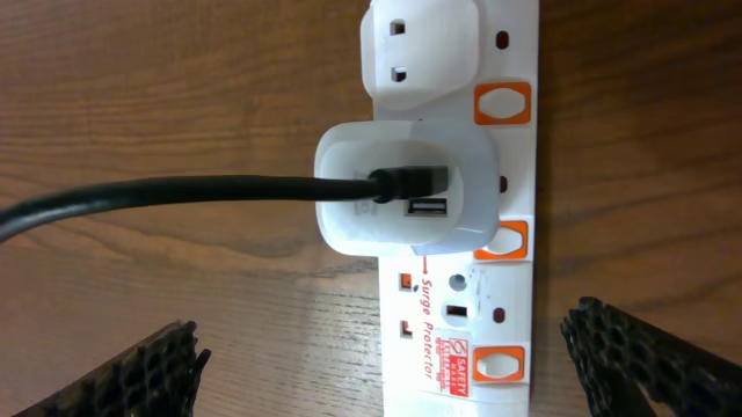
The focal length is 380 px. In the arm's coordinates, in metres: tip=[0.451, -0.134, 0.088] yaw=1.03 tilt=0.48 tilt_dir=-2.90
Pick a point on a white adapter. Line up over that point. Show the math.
White adapter: at (442, 224)
Going straight down, the gripper lands at: (425, 272)
Offset right in the image ≈ 0.012 m
Offset up in the image ≈ 0.026 m
Image right, in the arm's axes = (cos(yaw), sin(yaw)) = (cos(1.03), sin(1.03)) = (0.515, 0.857)
Image up, in the arm's axes = (-sin(yaw), cos(yaw)) = (-0.857, 0.515)
Move = offset right × image right + offset up × image up = 0.012 × (0.515, 0.857) + 0.026 × (-0.857, 0.515) = (-0.016, 0.024) m
Target = tip + move = (0.451, -0.134) + (-0.016, 0.024) = (0.435, -0.110) m
Length of the move = √((-0.016)² + 0.024²) = 0.029 m
Lined up already (within 0.02 m)? 0.029 ≥ 0.02, so no
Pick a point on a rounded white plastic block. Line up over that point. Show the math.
Rounded white plastic block: at (419, 33)
Going straight down, the gripper lands at: (425, 272)
Offset right in the image ≈ -0.003 m
Offset up in the image ≈ 0.098 m
Image right, in the arm's axes = (cos(yaw), sin(yaw)) = (cos(1.03), sin(1.03)) = (0.515, 0.857)
Image up, in the arm's axes = (-sin(yaw), cos(yaw)) = (-0.857, 0.515)
Move = offset right × image right + offset up × image up = -0.003 × (0.515, 0.857) + 0.098 × (-0.857, 0.515) = (-0.086, 0.048) m
Target = tip + move = (0.451, -0.134) + (-0.086, 0.048) = (0.365, -0.086) m
Length of the move = √((-0.086)² + 0.048²) = 0.098 m
Lined up already (within 0.02 m)? 0.098 ≥ 0.02, so no
